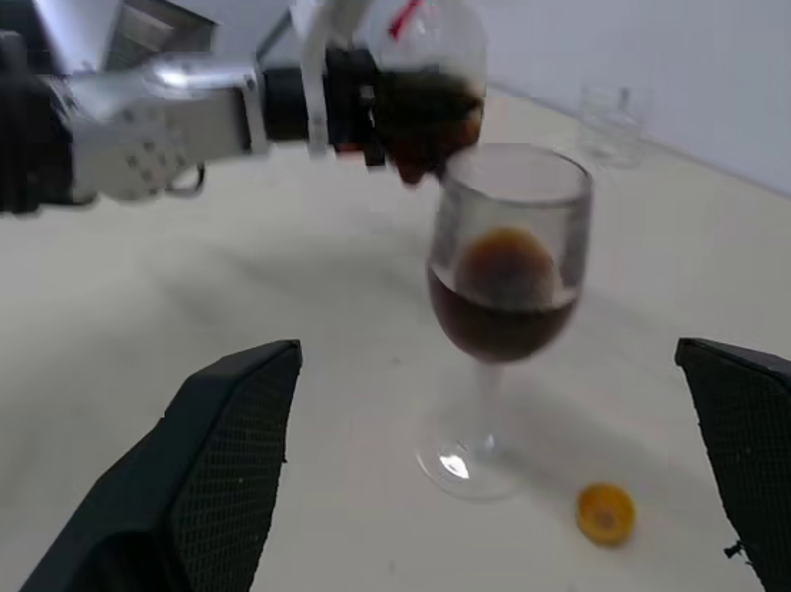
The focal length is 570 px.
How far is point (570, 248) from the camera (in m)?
0.213
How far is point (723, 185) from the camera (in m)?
0.637
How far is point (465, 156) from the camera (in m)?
0.231
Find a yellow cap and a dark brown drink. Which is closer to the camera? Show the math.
Yellow cap: at (605, 514), depth: about 29.4 cm
Dark brown drink: at (501, 316), depth: about 22.1 cm
Compare the depths: 22.1 < 29.4
Closer: dark brown drink
